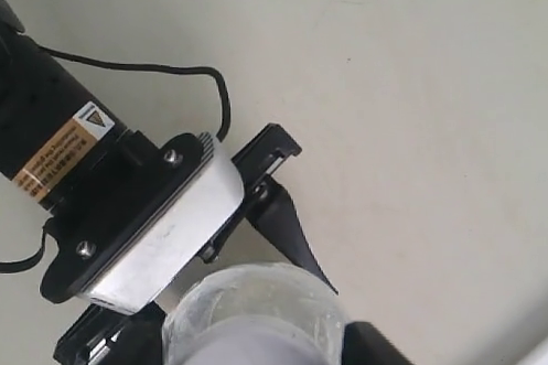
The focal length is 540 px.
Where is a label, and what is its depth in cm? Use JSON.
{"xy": [90, 124], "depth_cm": 25.2}
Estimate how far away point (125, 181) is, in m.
0.213
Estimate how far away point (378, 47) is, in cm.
36.6
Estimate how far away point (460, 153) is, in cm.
34.9
